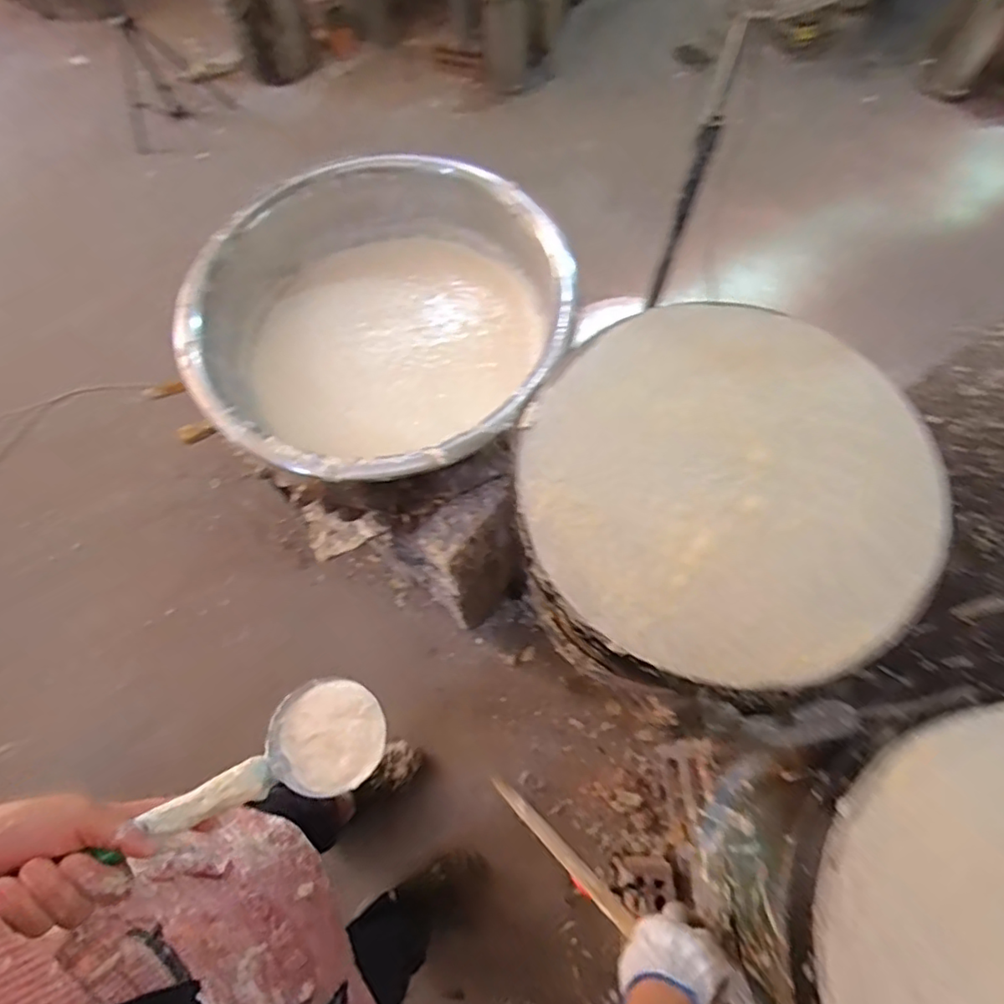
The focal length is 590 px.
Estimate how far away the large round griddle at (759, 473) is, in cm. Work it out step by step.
Edge pixels: (516, 497), (952, 497)
Real size ≈ 39.2 cm
Size in pixels = 952 − 516 = 436 px
Distance = focal length × real size ÷ size in pixels = 590 × 39.2 ÷ 436 = 53.0 cm
